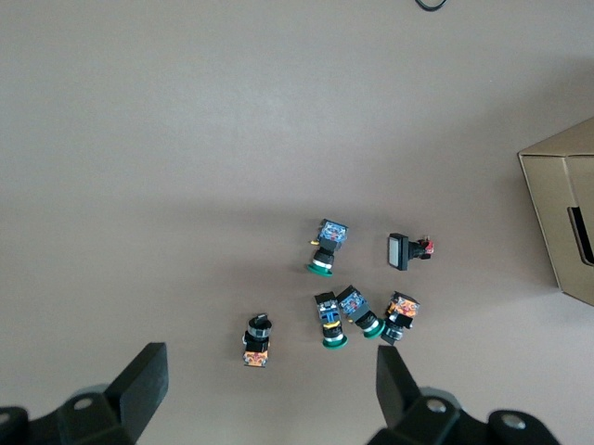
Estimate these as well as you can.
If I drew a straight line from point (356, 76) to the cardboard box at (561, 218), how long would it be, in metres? 0.350 m.
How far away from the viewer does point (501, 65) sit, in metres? 0.510 m.
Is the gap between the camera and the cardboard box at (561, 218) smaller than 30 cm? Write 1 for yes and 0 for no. 0
